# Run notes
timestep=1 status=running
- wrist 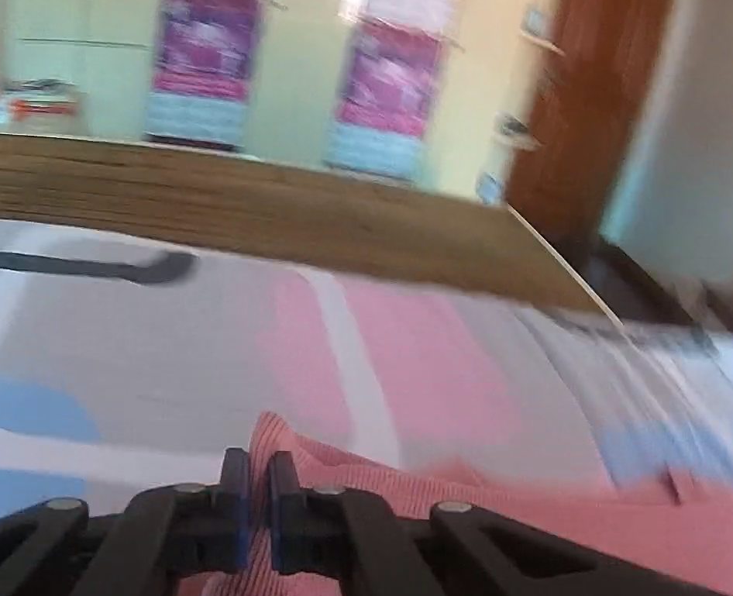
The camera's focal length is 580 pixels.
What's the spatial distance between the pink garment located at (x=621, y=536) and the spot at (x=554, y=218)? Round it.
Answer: 3.3 m
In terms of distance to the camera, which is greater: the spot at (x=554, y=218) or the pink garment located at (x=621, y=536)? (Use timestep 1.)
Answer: The spot at (x=554, y=218)
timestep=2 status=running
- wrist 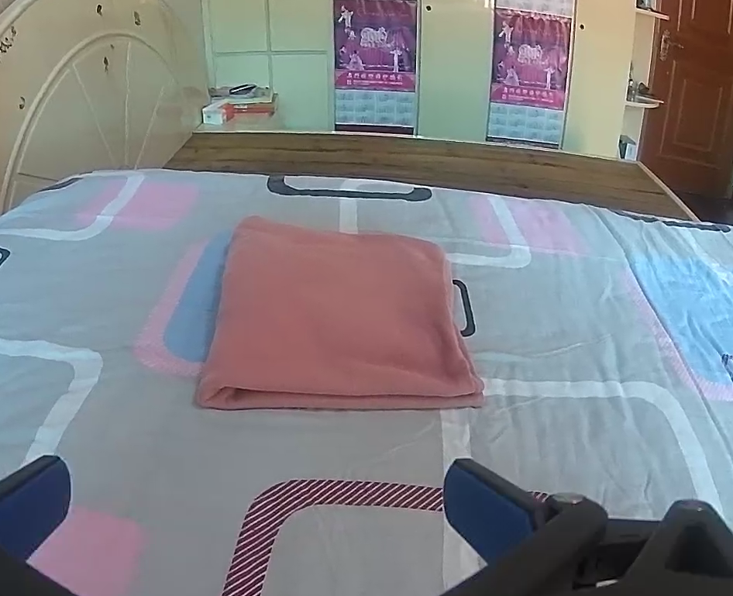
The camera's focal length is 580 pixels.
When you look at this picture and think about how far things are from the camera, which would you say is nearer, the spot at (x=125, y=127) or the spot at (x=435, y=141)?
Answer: The spot at (x=125, y=127)
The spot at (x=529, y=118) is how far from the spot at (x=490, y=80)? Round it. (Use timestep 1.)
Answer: 0.7 m
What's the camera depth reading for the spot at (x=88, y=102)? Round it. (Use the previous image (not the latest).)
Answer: 2.0 m
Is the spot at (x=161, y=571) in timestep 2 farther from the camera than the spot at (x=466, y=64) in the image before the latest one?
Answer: No
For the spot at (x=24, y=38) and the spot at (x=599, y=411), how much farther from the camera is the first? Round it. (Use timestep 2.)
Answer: 0.5 m
